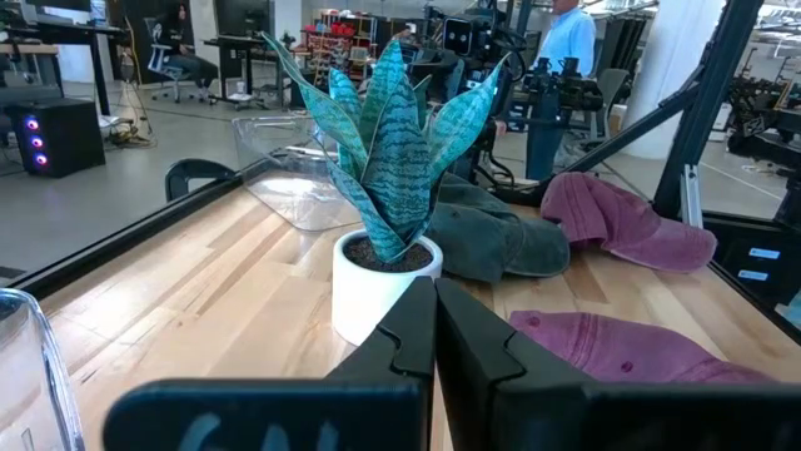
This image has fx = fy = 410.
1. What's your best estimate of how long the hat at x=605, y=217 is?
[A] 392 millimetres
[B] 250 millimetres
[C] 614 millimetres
[B] 250 millimetres
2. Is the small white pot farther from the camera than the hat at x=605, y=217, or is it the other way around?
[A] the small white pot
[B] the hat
[B] the hat
